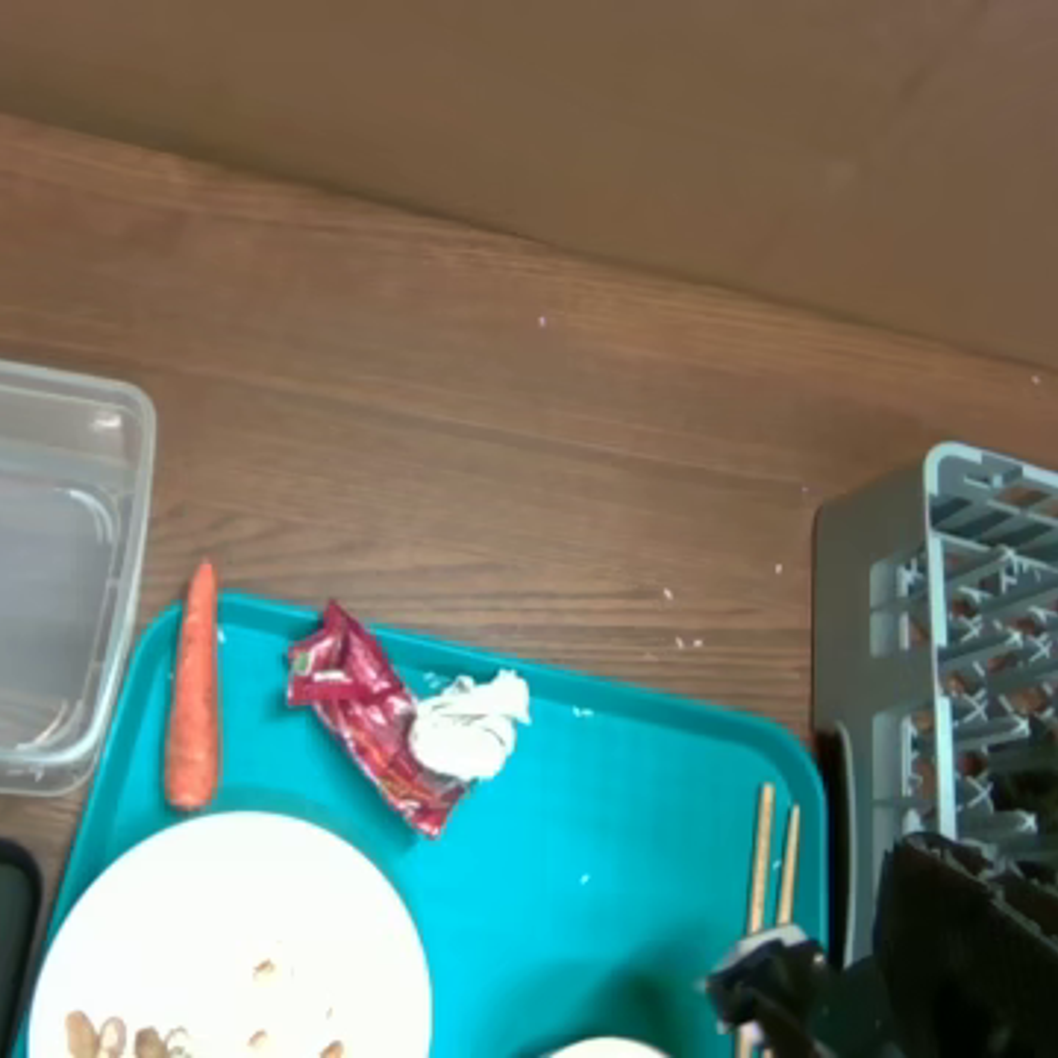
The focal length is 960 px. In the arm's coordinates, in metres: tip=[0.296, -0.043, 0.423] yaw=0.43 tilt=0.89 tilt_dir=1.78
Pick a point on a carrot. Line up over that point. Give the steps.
Carrot: at (192, 759)
Where the gripper would land: (198, 920)
Error right in the image ≈ -0.011 m
Error up in the image ≈ 0.075 m
Image right, in the arm's axes = (cos(yaw), sin(yaw)) = (cos(0.43), sin(0.43)) = (0.909, 0.417)
Image up, in the arm's axes = (-sin(yaw), cos(yaw)) = (-0.417, 0.909)
Move = error right × image right + error up × image up = -0.011 × (0.909, 0.417) + 0.075 × (-0.417, 0.909) = (-0.041, 0.064) m
New position = tip + move = (0.296, -0.043) + (-0.041, 0.064) = (0.255, 0.021) m
Length of the move = √((-0.041)² + 0.064²) = 0.076 m
Lined up already (within 0.02 m)? 0.076 ≥ 0.02, so no
